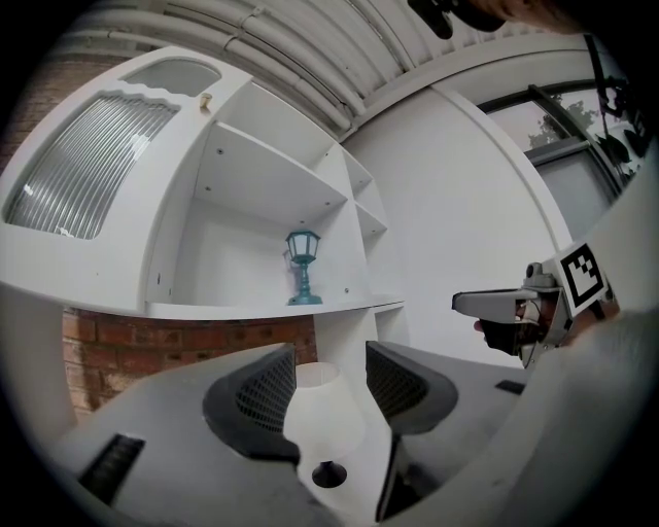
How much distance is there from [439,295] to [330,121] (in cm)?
142.3

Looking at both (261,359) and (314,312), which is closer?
(261,359)

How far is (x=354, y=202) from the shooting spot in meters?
0.49

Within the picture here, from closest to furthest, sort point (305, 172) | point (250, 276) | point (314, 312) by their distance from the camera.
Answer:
1. point (314, 312)
2. point (305, 172)
3. point (250, 276)

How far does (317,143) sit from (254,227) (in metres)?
0.44

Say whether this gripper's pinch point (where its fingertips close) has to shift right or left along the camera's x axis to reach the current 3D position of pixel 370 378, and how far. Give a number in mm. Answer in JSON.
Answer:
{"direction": "right", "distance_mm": 22}

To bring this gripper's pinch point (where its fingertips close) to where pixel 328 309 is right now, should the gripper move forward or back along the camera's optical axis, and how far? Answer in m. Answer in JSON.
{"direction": "forward", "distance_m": 0.164}

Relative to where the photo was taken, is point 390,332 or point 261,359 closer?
point 261,359

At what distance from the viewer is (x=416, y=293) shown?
2.294ft

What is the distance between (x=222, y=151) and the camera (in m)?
0.24

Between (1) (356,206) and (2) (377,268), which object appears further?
(2) (377,268)

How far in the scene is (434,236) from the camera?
691mm

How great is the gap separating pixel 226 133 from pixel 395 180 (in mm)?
957

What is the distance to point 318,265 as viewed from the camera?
509mm

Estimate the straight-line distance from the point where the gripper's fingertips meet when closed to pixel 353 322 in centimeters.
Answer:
31.7

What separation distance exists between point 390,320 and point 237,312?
58.4 centimetres

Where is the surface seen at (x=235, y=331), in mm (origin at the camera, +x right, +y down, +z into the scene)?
(-284, 205, 396)

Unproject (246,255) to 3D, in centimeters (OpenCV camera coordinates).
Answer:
(-24.8, -2.2, 42.3)

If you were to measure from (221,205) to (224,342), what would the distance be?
40.1cm

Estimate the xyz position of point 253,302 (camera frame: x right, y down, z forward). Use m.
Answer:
(-0.217, 0.110, 0.403)

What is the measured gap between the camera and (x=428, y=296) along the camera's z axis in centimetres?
65.6

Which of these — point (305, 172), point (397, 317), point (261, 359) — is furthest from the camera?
point (397, 317)

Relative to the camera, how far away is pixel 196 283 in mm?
305

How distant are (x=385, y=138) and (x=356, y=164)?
27.00 inches

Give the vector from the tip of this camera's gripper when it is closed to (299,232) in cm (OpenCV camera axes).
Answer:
(-7.9, -12.3, 22.9)

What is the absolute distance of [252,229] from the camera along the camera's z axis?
45.8 cm

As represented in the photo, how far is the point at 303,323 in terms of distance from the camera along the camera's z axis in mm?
580
